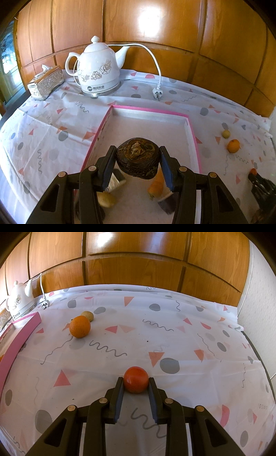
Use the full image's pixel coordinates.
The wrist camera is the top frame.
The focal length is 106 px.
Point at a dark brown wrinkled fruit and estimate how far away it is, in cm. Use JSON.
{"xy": [138, 157], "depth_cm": 9.4}
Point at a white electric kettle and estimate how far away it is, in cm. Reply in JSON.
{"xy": [98, 71], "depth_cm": 26.6}
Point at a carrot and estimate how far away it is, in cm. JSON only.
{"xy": [156, 188], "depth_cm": 12.9}
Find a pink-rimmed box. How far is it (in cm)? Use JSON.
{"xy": [151, 110], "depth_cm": 24.1}
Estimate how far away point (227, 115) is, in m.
0.268
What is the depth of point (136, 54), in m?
0.365
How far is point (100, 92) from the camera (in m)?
0.316
